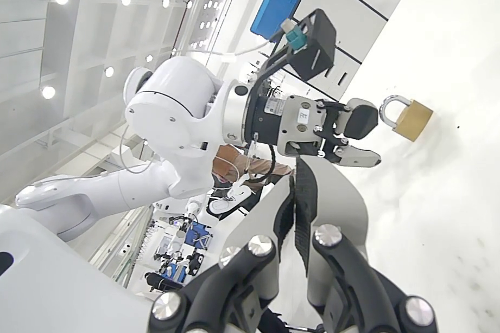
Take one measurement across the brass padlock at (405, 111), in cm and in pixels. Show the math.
Physical size ≈ 4.2 cm
Edges: (394, 131), (412, 100)
Apparent size = √((412 - 394)² + (131 - 100)²) = 36 px
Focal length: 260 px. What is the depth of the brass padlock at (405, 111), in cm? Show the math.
Depth = focal length · physical size / apparent size = 260 · 4.2 / 36 = 30.3 cm
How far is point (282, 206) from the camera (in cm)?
11.0
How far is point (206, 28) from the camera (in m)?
5.77
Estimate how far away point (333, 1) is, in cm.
195.1
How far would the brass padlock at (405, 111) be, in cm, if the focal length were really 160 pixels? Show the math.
Depth = focal length · physical size / apparent size = 160 · 4.2 / 36 = 18.7 cm
